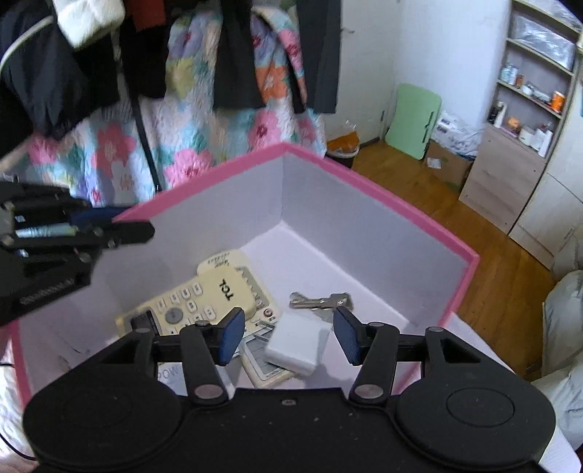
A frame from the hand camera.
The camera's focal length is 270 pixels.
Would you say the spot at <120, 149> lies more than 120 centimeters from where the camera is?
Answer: No
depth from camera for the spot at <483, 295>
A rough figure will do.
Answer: 113 centimeters
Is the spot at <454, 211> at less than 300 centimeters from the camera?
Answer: Yes
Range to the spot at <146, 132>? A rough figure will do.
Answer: 63 centimeters
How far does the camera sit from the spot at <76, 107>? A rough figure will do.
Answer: 30 centimeters
